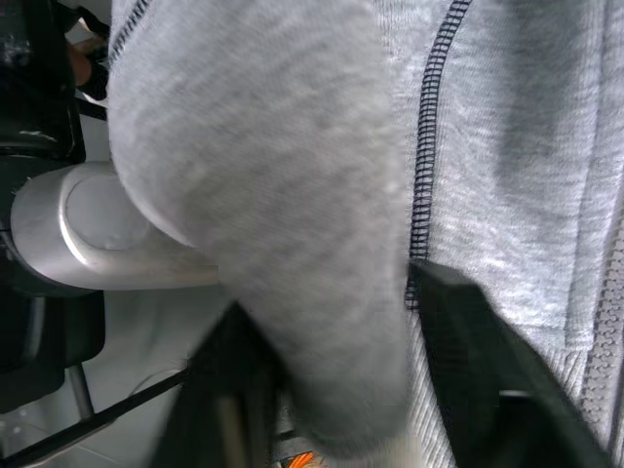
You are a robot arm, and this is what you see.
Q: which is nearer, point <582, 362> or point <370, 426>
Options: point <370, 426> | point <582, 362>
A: point <370, 426>
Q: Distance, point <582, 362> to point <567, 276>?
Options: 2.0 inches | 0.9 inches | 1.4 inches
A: 0.9 inches
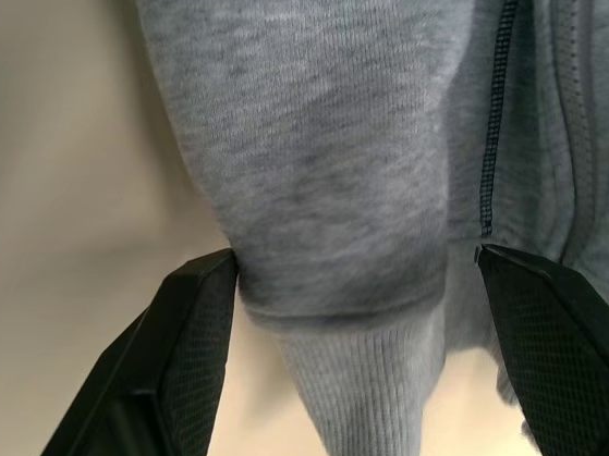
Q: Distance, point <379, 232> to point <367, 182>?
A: 0.4 inches
